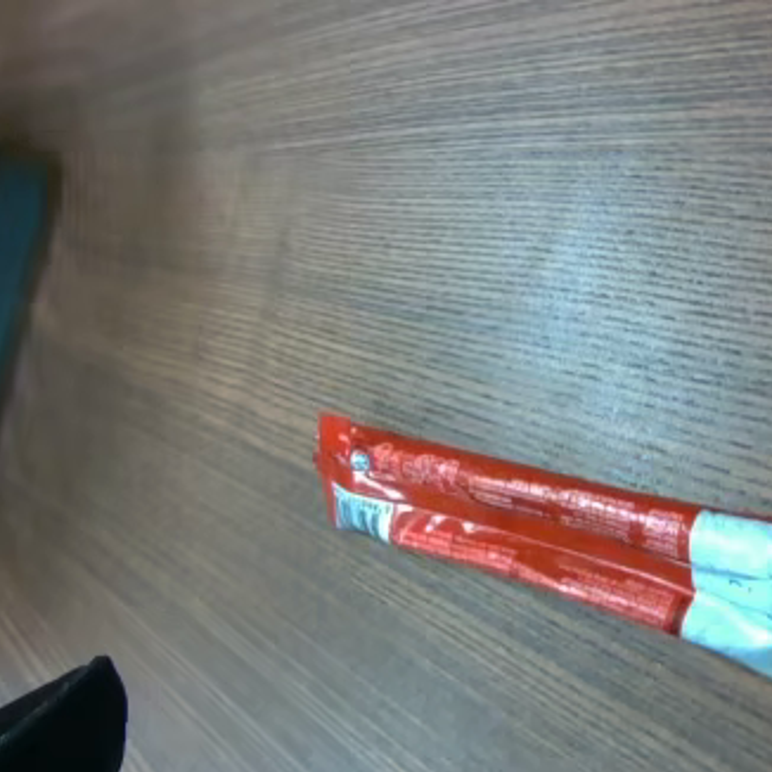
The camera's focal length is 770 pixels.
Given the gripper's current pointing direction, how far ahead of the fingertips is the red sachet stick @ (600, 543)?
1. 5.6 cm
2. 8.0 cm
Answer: 1.
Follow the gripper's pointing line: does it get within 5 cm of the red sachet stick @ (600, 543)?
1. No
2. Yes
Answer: 2.
